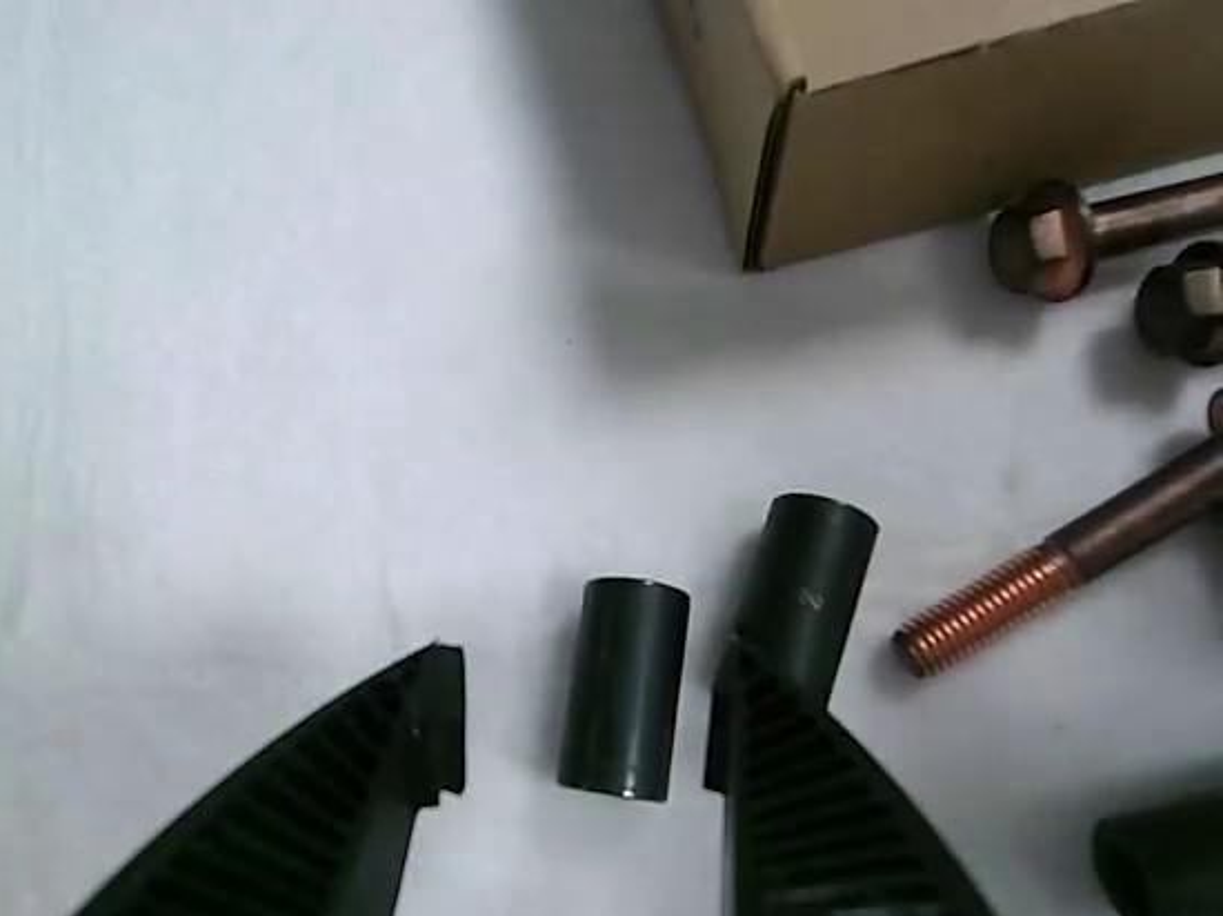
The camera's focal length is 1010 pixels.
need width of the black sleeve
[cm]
1.7 centimeters

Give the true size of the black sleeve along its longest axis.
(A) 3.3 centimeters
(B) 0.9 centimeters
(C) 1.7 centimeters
(A)

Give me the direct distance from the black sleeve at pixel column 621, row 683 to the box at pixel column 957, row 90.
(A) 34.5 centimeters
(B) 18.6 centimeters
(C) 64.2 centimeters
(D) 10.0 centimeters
(D)

